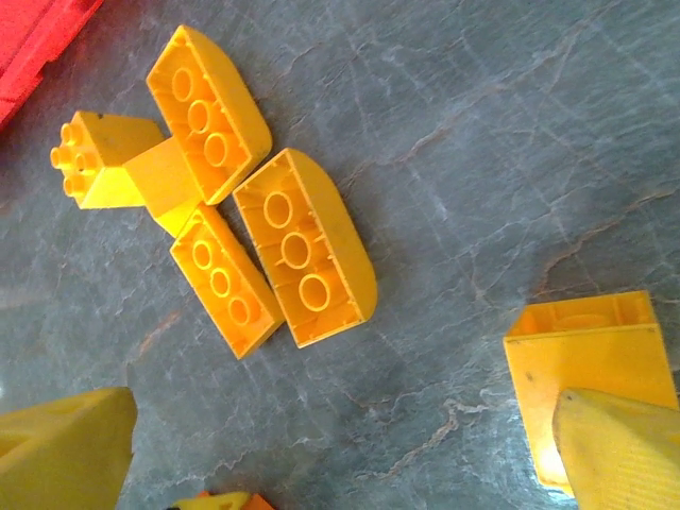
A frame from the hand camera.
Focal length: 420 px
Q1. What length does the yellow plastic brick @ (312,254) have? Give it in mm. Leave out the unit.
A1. 63

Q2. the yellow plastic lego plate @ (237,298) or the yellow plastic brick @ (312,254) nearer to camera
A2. yellow plastic brick

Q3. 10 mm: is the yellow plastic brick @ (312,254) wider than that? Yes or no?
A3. Yes

